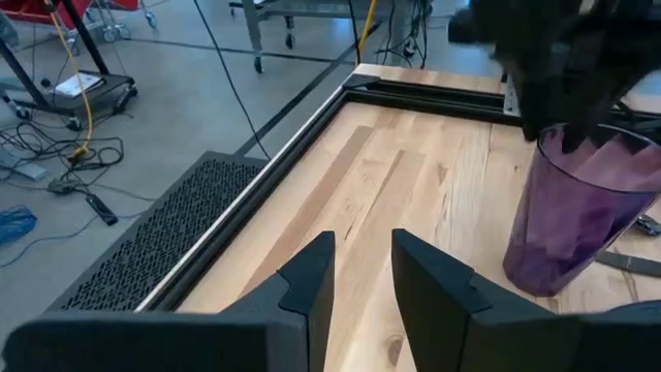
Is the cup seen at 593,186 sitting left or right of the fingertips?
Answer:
Right.
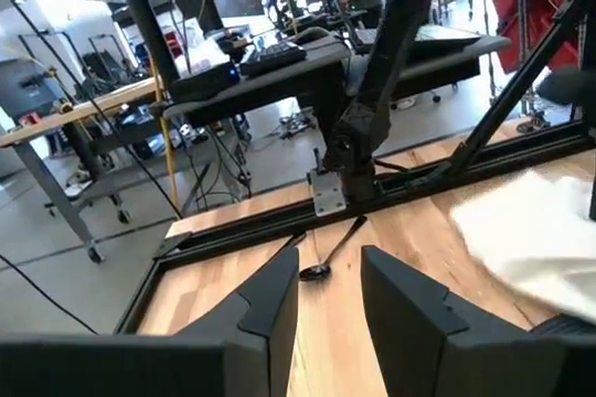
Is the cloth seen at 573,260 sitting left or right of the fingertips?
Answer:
Right.
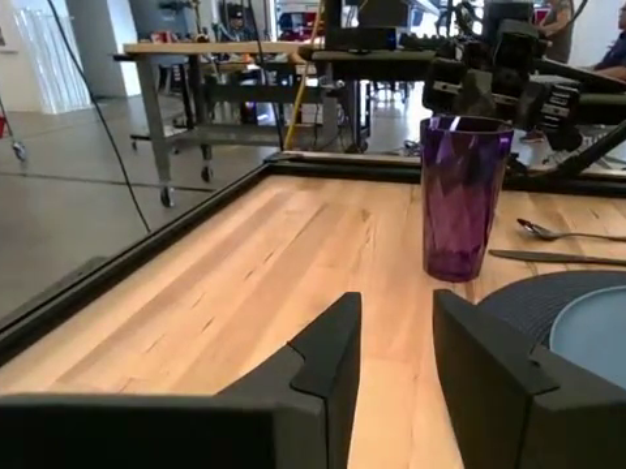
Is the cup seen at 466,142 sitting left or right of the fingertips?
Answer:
Right.
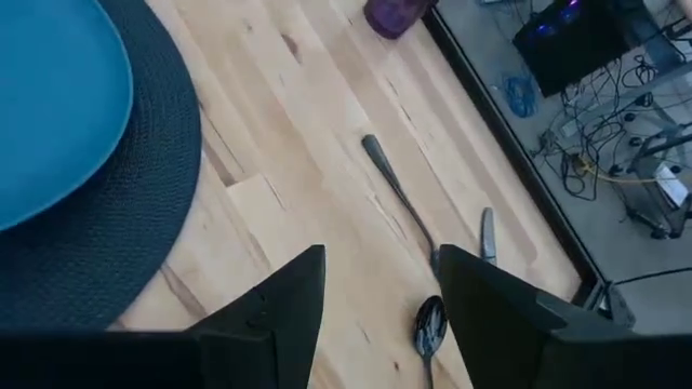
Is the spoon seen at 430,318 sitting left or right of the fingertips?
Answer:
Right.
